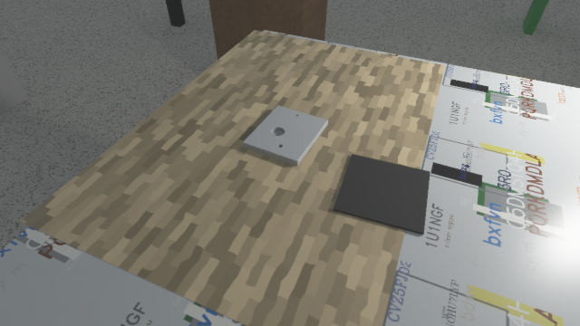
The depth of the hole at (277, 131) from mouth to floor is 7 mm.
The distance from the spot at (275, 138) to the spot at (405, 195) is 204 mm.
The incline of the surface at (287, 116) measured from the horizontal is 0°.
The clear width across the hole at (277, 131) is 21 mm.
